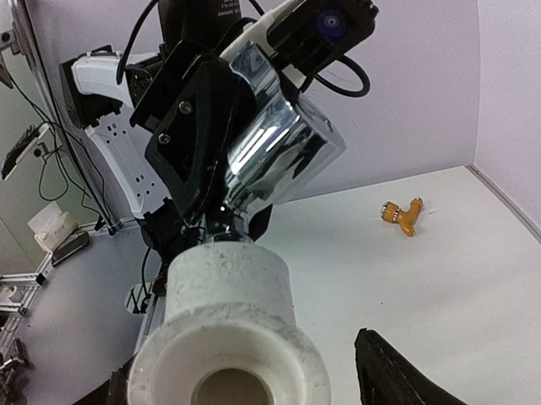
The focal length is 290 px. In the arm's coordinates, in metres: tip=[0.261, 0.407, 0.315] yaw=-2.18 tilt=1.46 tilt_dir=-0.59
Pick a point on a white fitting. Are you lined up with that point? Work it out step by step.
White fitting: pixel (230, 326)
Going straight down, the gripper lands at: (270, 348)
Offset right in the picture ~ 0.001 m
Offset up in the picture ~ -0.021 m (measured parallel to the ground, though from here the point appears above the landing spot)
Picture right, in the arm's axes = (cos(yaw), sin(yaw)) = (cos(-2.18), sin(-2.18)) = (-0.572, -0.820)
Picture up, in the arm's axes = (-sin(yaw), cos(yaw)) = (0.820, -0.572)
Move = offset right * picture right + offset up * picture up = 0.001 * (-0.572, -0.820) + (-0.021) * (0.820, -0.572) = (-0.018, 0.011) m
Target = tip + move = (0.261, 0.407) + (-0.018, 0.011) = (0.243, 0.418) m
Length of the move = sqrt((-0.018)**2 + 0.011**2) = 0.021 m
Lined up (within 0.02 m)? 0.021 >= 0.02, so no
